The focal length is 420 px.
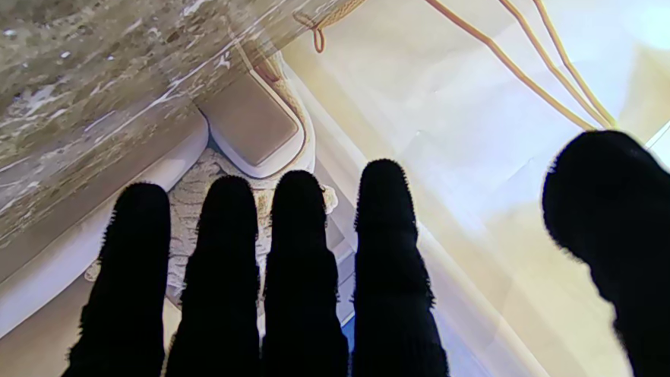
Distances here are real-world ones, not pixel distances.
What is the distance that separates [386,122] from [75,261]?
0.432 metres

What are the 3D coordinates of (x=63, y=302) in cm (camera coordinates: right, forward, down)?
(-33.7, 47.5, 14.1)

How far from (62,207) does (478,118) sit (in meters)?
0.538

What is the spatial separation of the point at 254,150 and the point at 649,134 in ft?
1.874

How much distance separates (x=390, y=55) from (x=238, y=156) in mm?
244

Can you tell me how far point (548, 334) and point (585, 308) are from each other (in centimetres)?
6.4

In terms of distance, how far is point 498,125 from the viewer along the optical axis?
588 mm

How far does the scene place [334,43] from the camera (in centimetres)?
55.5

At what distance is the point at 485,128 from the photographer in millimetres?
582

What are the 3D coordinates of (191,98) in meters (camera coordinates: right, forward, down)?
(-0.149, 0.411, -0.093)

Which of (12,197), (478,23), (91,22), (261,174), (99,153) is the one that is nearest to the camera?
(91,22)

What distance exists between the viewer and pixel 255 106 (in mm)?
514

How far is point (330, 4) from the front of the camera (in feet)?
1.565

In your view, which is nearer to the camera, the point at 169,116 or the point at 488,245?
the point at 169,116

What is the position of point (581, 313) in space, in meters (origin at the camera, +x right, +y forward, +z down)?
(0.310, 0.573, 0.159)

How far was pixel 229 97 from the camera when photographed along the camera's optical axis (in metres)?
0.508

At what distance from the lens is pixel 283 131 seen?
0.517 metres

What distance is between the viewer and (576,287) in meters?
0.577

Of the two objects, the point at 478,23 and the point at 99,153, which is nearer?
the point at 99,153

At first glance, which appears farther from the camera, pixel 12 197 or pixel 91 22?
pixel 12 197

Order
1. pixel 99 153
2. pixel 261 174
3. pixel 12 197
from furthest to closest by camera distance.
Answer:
1. pixel 261 174
2. pixel 99 153
3. pixel 12 197

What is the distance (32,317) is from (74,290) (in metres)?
0.057

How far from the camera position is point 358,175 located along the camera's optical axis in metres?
0.534
